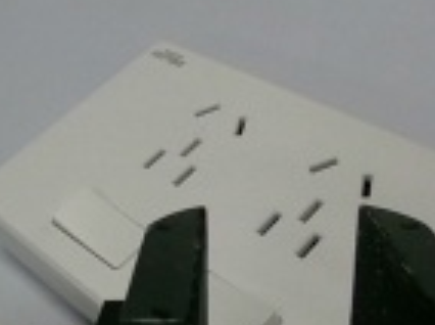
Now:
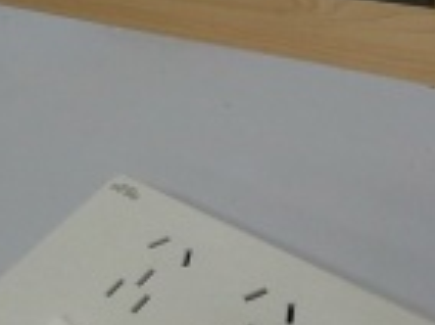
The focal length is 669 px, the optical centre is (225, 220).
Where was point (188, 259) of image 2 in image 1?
[242, 127]
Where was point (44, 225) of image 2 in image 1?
[75, 105]
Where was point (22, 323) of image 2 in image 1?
[46, 196]
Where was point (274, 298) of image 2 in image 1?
[346, 170]
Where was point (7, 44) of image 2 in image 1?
out of view
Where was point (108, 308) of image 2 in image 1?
[146, 180]
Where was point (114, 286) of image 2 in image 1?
[154, 157]
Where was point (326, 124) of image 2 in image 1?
out of view
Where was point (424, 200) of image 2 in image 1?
out of view
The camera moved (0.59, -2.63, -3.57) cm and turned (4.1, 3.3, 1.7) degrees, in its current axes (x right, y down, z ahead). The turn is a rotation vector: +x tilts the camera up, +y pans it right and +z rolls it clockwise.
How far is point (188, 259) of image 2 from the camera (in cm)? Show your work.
Same point in image 1: (242, 127)
Lens distortion: small
Corrected for the turn = (242, 127) rotated by (-4.1, -3.3, -1.7) degrees = (201, 175)
Parallax in y = 175 − 259 = -84 px
Pixels from centre = 175 − 220 = -45 px
Depth = (focal length × move down − pixels from centre × move ahead) ÷ parallax = (669 × (-2.63) − (-45) × (-3.57)) ÷ (-84) = (-1759.47 − 160.65) ÷ (-84) = -1920.12 ÷ (-84) = 22.9 cm
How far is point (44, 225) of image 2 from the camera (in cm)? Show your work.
Same point in image 1: (75, 105)
Lens distortion: small
Corrected for the turn = (75, 105) rotated by (-4.1, -3.3, -1.7) degrees = (33, 158)
Parallax in y = 158 − 225 = -67 px
Pixels from centre = 158 − 220 = -62 px
Depth = (focal length × move down − pixels from centre × move ahead) ÷ parallax = (669 × (-2.63) − (-62) × (-3.57)) ÷ (-67) = (-1759.47 − 221.34) ÷ (-67) = -1980.81 ÷ (-67) = 29.6 cm
